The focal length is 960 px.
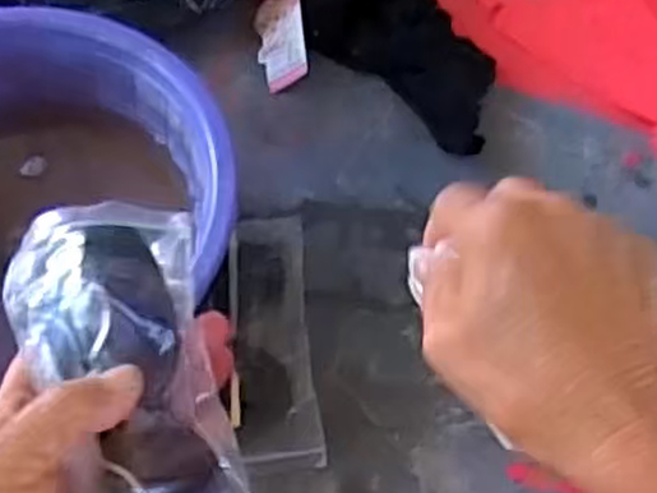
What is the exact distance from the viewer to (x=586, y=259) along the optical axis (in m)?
0.31

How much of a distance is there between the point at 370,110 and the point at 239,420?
0.27m

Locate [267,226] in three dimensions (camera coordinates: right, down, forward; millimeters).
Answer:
(-43, -14, 692)

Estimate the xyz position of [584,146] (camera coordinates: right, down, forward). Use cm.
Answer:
(19.8, -7.7, 73.3)

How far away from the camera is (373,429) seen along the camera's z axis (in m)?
0.63

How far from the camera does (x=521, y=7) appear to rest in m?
0.80

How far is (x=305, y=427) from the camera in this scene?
62.1 centimetres

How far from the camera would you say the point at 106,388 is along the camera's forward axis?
31.9 cm

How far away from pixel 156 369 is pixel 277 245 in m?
0.34

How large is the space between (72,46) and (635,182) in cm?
42.2

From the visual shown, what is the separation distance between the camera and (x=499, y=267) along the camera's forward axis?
303 millimetres

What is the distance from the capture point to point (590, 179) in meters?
0.72

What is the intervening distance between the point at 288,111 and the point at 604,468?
20.75 inches

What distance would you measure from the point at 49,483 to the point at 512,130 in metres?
0.53

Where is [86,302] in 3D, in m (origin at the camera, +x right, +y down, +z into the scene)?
(-0.085, 0.020, 0.346)

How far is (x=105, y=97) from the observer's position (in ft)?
2.26

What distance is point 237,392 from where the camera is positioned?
626mm

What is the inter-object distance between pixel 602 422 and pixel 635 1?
1.959ft
